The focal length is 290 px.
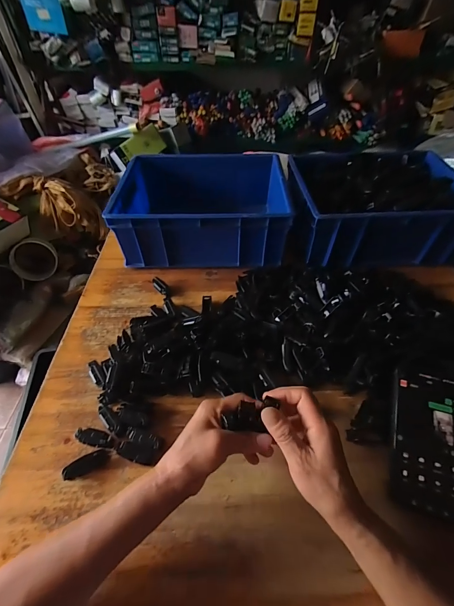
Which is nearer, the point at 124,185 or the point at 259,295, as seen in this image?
the point at 259,295

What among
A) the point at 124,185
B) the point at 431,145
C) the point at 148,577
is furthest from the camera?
the point at 431,145

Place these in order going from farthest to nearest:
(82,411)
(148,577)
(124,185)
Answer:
(124,185) > (82,411) > (148,577)

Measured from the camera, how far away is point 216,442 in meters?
0.267

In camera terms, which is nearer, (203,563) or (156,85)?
(203,563)

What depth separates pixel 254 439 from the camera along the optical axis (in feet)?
0.929

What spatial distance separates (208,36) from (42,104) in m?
0.967

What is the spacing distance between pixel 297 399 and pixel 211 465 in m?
0.106

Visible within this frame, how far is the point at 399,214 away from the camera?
49.8 centimetres

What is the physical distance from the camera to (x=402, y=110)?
5.220 ft

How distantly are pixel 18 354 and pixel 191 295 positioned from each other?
0.975 meters

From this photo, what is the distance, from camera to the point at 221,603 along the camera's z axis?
0.916 feet

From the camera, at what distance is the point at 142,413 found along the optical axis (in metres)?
0.387

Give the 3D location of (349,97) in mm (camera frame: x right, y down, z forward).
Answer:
(636, -1064, 1478)

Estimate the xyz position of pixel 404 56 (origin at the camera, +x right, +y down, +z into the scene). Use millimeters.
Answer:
(860, -1194, 1387)

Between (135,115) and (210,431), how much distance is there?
186.4cm

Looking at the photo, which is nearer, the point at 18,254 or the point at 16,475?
the point at 16,475

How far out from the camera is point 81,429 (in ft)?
1.218

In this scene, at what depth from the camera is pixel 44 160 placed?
4.360 ft

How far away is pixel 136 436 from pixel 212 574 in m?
0.163

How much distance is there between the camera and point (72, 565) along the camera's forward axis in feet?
0.763

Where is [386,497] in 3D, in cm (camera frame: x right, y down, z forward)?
(18.2, 22.2, 32.7)

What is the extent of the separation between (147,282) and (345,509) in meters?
0.471
